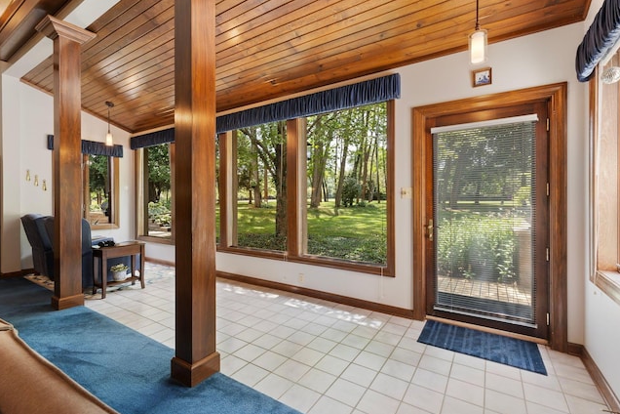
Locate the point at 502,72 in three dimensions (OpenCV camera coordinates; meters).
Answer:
(1.71, -1.19, 2.66)

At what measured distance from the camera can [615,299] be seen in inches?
69.0

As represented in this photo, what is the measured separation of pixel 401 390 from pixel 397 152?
7.18ft

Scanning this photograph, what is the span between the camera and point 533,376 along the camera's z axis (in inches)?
83.3

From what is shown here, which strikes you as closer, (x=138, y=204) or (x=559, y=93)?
(x=559, y=93)

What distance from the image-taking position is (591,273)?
2.18 m

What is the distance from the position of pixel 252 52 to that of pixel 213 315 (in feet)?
9.06

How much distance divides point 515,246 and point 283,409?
238cm

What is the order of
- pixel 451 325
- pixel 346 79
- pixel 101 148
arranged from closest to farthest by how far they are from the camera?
pixel 451 325
pixel 346 79
pixel 101 148

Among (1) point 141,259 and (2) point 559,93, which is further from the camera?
(1) point 141,259

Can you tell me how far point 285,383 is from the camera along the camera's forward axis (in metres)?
2.04

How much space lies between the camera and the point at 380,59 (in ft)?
10.2

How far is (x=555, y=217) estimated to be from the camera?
8.13 ft

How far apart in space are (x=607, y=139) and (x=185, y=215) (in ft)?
9.50

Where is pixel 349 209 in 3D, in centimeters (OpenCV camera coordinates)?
(50, 3, 382)

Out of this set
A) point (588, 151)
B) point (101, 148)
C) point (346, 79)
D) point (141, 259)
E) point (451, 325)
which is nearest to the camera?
point (588, 151)

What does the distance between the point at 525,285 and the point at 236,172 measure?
4032 millimetres

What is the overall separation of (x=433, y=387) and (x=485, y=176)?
1.90 metres

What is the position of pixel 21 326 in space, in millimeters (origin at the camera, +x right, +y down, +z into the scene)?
(-2715, 1126, 2826)

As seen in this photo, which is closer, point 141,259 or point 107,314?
point 107,314

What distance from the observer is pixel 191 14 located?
198cm

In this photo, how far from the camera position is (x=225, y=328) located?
2912 millimetres

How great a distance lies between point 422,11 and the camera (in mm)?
2475
